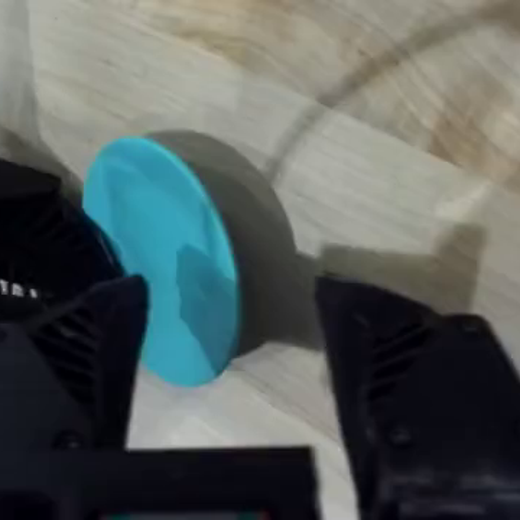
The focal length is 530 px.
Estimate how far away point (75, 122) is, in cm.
26.2
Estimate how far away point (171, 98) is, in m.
0.234
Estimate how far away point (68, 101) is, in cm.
26.0
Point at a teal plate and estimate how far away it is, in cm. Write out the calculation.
Position in the image: (150, 207)
Edges: (123, 139), (216, 374)
Span in pixels = sqrt((216 - 123)^2 + (374 - 139)^2) = 253 px
Physical span ≈ 10.9 cm
Depth = focal length * physical span / span in pixels = 530 * 10.9 / 253 = 22.8 cm
